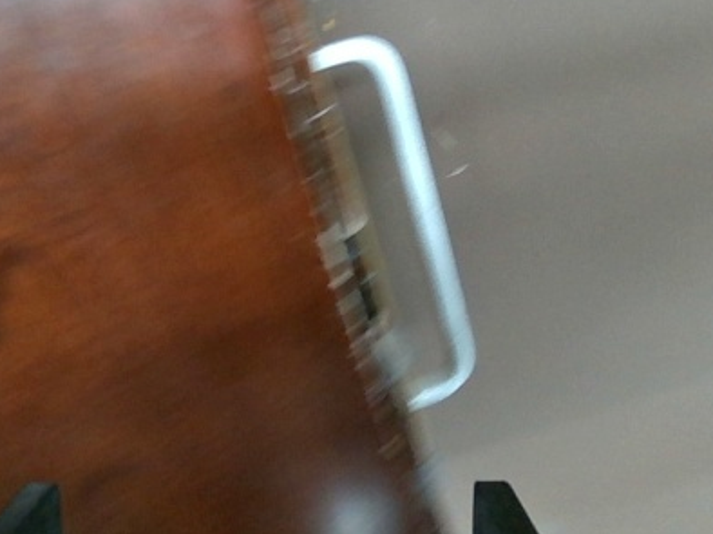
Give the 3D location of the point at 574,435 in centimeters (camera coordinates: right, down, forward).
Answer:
(16.5, 12.8, 55.0)

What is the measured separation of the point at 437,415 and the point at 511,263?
4.96 inches

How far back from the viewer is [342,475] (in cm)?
27.1

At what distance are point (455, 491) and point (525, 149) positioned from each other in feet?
0.879

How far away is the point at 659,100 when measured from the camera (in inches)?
18.02

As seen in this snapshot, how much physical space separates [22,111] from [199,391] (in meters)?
0.111

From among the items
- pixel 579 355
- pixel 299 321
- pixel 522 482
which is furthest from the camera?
pixel 522 482

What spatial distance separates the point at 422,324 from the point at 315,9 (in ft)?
0.727

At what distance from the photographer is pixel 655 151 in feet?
1.546

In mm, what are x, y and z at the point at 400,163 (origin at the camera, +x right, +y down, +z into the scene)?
(27, -66, 445)

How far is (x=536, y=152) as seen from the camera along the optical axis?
18.05 inches

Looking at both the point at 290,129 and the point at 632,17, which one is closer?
the point at 290,129

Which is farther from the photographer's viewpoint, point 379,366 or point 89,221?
point 379,366

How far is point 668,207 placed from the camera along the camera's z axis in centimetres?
48.9

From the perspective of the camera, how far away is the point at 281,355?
0.811 feet

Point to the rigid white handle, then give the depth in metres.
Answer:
[435, 239], 0.469 metres

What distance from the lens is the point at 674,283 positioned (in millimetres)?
513

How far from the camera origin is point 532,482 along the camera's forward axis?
1.839 ft
